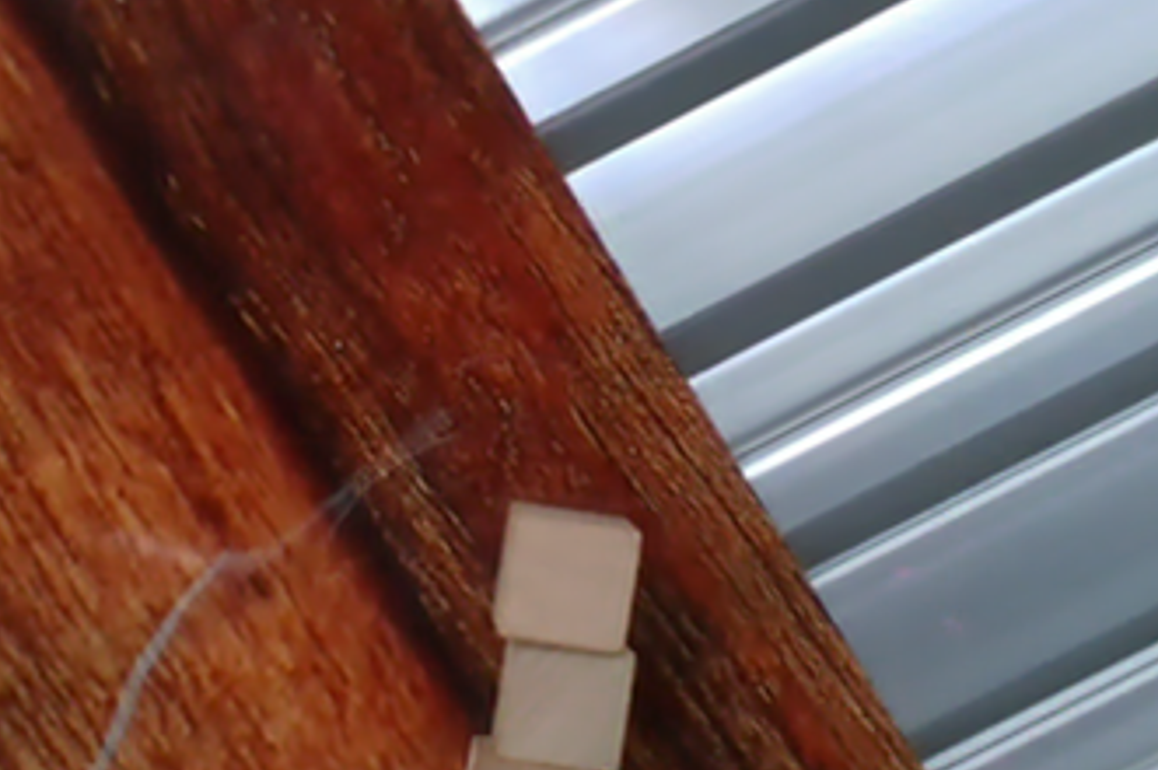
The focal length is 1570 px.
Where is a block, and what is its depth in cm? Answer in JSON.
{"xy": [568, 547], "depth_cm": 24.3}
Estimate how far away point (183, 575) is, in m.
0.26
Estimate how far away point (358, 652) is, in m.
0.26
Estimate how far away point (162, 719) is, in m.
0.26
